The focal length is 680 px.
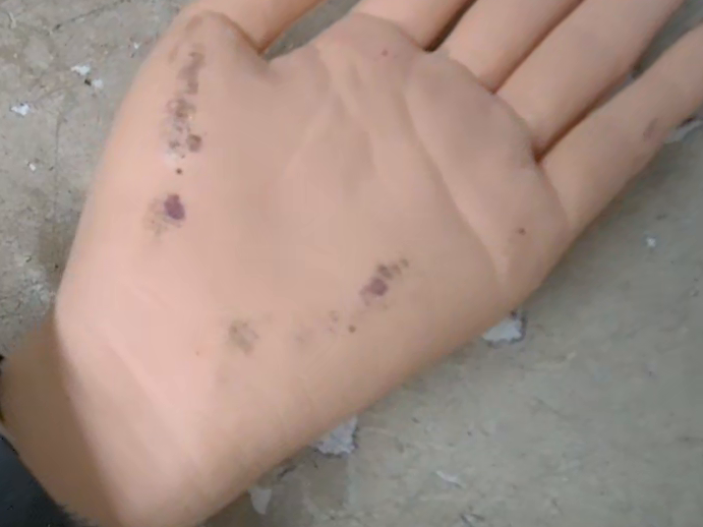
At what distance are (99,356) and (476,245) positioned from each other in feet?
0.234

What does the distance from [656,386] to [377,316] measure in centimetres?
6.8

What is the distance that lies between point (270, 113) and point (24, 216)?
0.254 ft

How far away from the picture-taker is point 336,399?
12.7 centimetres

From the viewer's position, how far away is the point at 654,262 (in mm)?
178

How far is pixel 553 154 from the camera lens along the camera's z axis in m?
0.157

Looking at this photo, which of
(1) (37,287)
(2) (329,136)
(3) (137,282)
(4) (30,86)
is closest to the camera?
(3) (137,282)

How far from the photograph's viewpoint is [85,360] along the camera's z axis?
0.368ft

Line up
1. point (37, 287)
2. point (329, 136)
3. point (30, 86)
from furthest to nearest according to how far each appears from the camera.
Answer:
point (30, 86) > point (37, 287) > point (329, 136)

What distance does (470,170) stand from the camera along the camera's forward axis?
147mm

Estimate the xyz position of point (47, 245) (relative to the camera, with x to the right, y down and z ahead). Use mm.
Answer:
(-78, -5, 167)

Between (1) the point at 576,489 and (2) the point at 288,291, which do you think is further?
(1) the point at 576,489

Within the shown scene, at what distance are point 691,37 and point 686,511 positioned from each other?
3.47 inches

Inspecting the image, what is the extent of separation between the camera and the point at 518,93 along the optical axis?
0.160 m

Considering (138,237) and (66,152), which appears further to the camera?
(66,152)

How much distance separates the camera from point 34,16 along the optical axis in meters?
0.191

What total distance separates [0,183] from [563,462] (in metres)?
0.147

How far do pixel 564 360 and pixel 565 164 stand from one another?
4.0cm

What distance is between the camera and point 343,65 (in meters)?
0.150

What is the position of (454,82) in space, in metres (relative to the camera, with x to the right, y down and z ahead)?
(0.018, -0.034, 0.156)

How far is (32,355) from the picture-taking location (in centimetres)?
11.4

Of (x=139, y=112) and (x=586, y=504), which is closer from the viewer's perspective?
(x=139, y=112)

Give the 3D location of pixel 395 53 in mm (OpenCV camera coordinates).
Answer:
(7, -40, 156)
